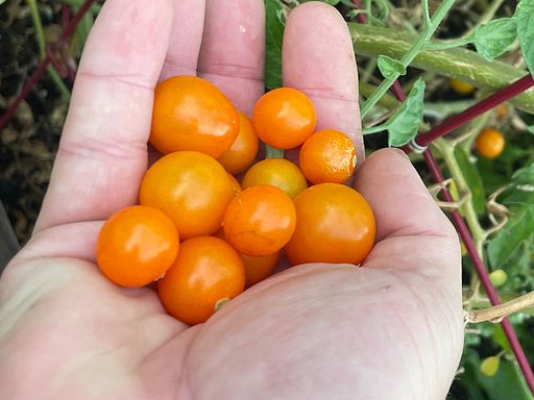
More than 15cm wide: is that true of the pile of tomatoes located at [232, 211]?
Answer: no
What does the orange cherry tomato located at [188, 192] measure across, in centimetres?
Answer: 2.2cm
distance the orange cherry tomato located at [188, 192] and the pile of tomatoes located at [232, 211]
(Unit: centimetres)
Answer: 1.4cm
